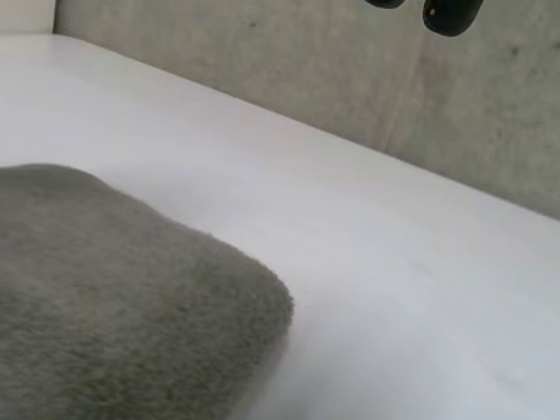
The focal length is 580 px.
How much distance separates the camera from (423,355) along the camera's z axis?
35.0 cm

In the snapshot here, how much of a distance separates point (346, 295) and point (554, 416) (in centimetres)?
12.6

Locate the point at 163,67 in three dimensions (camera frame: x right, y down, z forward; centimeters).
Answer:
(-17.0, -20.9, 82.7)

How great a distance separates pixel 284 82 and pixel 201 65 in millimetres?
131

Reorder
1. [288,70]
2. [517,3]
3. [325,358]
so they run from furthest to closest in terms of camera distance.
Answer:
1. [288,70]
2. [517,3]
3. [325,358]

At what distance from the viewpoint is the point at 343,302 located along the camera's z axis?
0.38 metres

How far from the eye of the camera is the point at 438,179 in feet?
2.18

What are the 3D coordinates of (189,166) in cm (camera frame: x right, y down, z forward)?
(-8.1, -3.9, 51.9)

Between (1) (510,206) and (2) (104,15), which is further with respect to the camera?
(2) (104,15)

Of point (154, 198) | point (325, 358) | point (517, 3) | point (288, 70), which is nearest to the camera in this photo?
point (325, 358)

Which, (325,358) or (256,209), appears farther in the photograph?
(256,209)

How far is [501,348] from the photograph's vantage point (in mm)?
380

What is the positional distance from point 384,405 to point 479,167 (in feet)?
1.40

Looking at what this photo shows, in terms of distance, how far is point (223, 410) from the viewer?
0.26m

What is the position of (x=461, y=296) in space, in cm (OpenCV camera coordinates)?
(12.4, 5.9, 42.7)

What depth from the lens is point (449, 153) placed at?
677 millimetres

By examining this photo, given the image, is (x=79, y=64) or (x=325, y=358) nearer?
(x=325, y=358)

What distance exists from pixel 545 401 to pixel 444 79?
40.1 centimetres

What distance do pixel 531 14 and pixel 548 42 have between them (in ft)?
0.11

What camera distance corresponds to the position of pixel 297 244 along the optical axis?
17.10 inches

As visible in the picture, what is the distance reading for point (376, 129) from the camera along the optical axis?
0.71m

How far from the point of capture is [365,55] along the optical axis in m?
0.69

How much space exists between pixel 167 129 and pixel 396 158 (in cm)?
27.3
